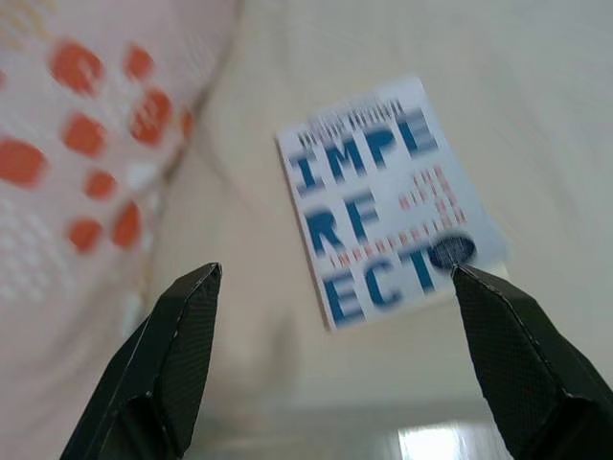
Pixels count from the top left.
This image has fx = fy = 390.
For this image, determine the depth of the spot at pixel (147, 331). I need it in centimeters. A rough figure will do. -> 8 centimeters.
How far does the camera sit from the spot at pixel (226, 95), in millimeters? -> It's about 427 millimeters away.
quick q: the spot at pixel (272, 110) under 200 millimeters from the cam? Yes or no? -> no
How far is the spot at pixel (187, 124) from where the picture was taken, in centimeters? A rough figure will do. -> Looks like 36 centimeters.
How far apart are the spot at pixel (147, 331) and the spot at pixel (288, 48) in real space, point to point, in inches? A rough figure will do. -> roughly 17 inches
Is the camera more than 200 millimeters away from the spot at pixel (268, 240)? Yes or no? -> yes
